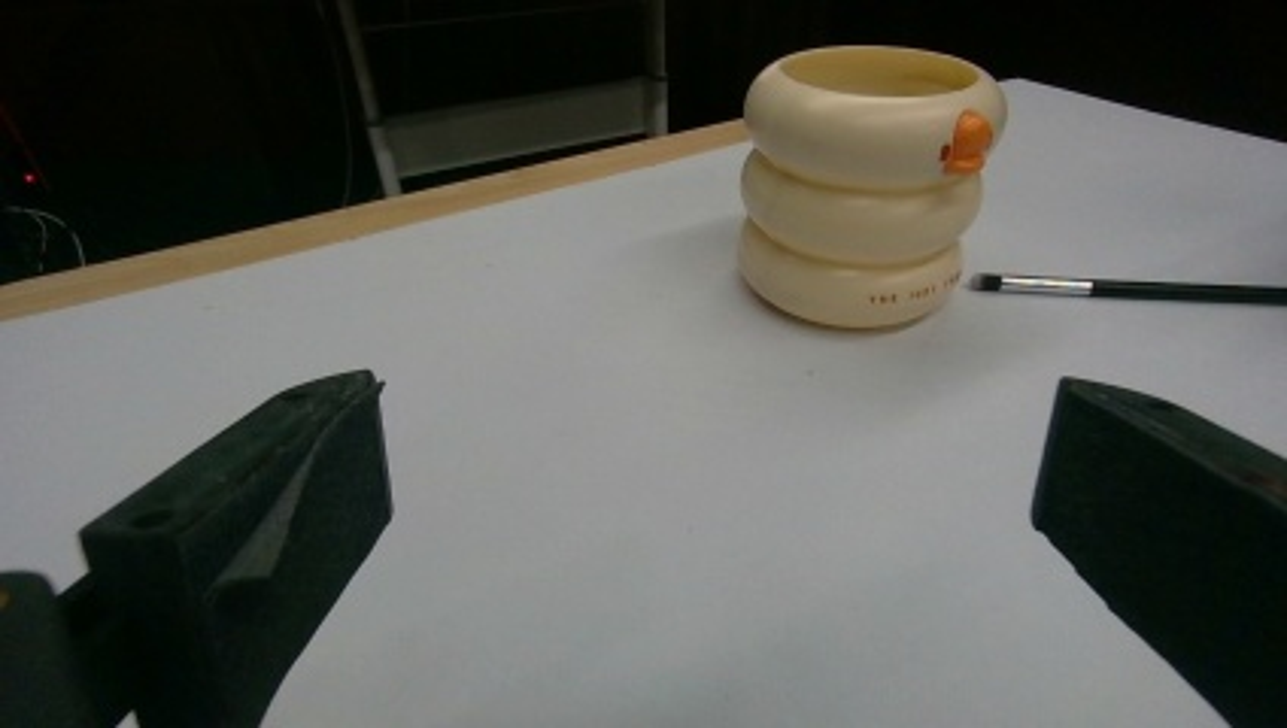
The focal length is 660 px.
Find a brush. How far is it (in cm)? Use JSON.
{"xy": [1124, 286], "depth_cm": 30.9}
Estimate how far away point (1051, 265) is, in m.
0.34
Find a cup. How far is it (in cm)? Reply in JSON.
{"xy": [869, 183], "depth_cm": 24.9}
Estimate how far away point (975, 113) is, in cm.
23.7
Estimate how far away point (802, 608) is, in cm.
18.8
